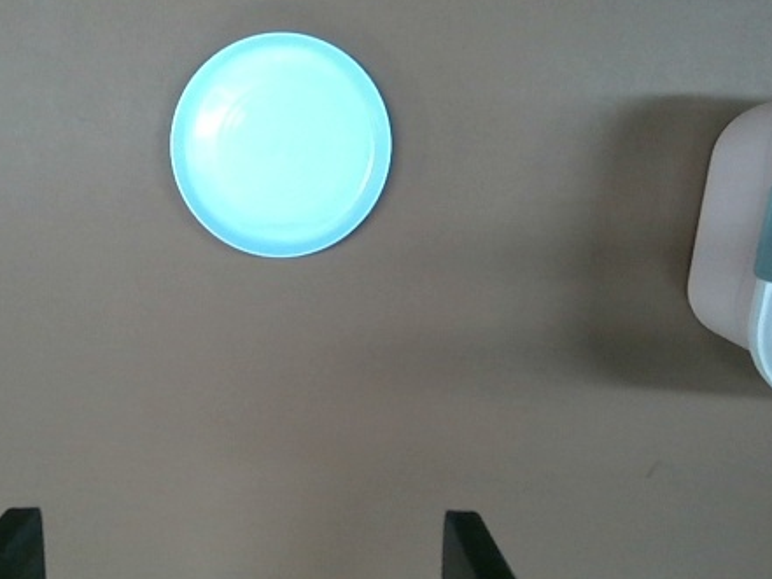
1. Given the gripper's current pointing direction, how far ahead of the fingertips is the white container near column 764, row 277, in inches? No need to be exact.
Around 11 in.
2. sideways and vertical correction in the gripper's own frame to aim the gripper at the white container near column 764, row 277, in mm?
325 mm to the right; 48 mm up.
